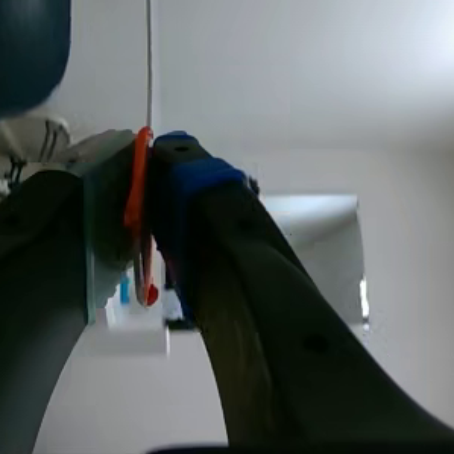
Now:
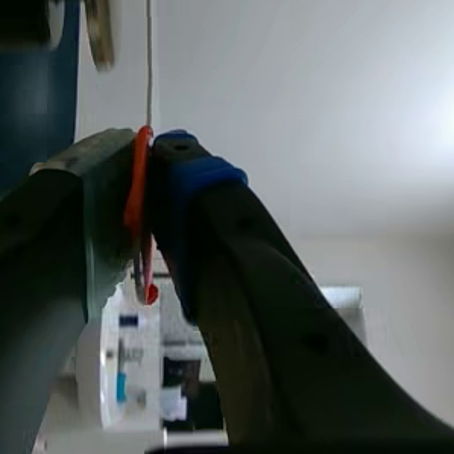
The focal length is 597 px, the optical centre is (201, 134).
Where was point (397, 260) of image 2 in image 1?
[394, 169]
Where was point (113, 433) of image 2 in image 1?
[118, 331]
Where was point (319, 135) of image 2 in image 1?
[322, 44]
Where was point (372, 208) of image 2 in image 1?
[372, 118]
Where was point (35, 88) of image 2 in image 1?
out of view
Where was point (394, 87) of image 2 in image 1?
out of view
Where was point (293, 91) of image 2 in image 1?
out of view
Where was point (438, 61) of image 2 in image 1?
out of view
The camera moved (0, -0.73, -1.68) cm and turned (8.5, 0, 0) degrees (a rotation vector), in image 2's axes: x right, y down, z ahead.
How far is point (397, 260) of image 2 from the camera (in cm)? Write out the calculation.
In image 1: (394, 169)
Lens distortion: small
With the camera's turn undone = (394, 169) rotated by (-8.5, 0, 0) degrees = (398, 259)
Shift in x = 398 − 397 = 1 px, too small to triangulate
Depth ≈ 266.2 cm
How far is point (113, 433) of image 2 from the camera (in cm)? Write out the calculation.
In image 1: (118, 331)
Lens distortion: small
With the camera's turn undone = (118, 331) rotated by (-8.5, 0, 0) degrees = (113, 435)
Shift in y = 435 − 433 = 2 px, too small to triangulate
Depth ≈ 215.7 cm
